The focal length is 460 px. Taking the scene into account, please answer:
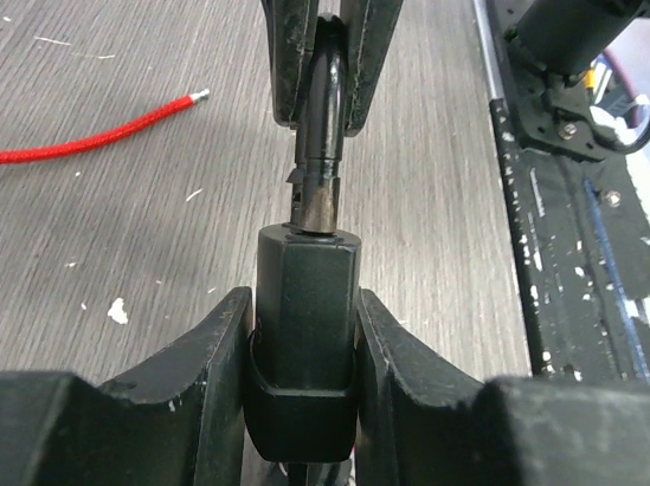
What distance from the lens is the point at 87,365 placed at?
0.534ft

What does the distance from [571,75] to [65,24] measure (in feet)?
1.11

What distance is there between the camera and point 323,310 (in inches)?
3.84

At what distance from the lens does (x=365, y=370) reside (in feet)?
0.33

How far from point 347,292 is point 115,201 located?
142 millimetres

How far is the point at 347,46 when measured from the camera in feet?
0.33

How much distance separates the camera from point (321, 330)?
0.10 meters

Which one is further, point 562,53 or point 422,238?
point 562,53

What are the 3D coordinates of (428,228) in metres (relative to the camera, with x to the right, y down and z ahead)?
(0.055, -0.008, 0.252)

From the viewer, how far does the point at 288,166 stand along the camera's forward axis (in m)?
0.24

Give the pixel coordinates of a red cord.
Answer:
(68,144)

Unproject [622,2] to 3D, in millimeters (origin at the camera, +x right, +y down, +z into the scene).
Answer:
(189, -153, 301)

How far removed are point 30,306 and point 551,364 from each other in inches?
9.27

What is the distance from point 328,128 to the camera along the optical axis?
0.10 metres

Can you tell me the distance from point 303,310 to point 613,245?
0.27 meters

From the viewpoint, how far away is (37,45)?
22.6 cm

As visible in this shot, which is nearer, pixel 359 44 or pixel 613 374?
pixel 359 44

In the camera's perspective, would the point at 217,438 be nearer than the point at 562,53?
Yes
